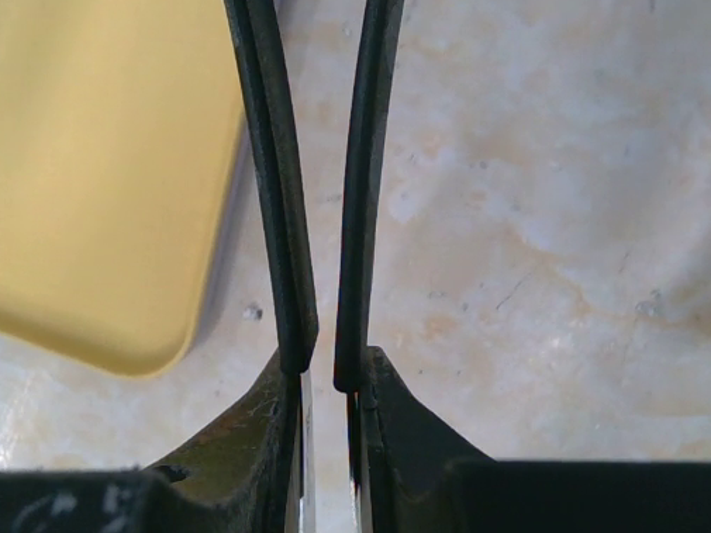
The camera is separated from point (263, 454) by 8 centimeters.
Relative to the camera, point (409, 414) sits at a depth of 10 centimeters.
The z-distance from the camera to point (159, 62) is 26 centimeters.
